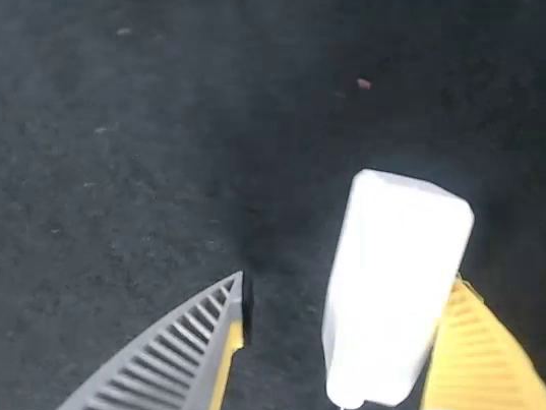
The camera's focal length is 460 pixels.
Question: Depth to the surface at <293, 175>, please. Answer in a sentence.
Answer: The surface at <293, 175> is at a depth of 12.8 centimetres.

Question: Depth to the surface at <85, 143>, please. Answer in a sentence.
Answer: The surface at <85, 143> is at a depth of 13.3 centimetres.

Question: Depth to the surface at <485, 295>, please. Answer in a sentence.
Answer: The surface at <485, 295> is at a depth of 12.9 centimetres.

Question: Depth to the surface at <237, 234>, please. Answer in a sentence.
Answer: The surface at <237, 234> is at a depth of 13.4 centimetres.

